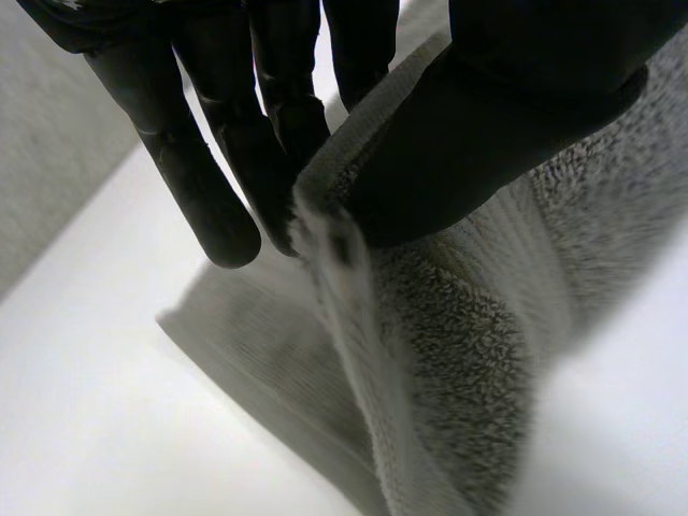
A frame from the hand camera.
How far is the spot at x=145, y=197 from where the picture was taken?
54.6 cm
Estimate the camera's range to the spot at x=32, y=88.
55.5 cm
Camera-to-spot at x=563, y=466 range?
21.1 cm
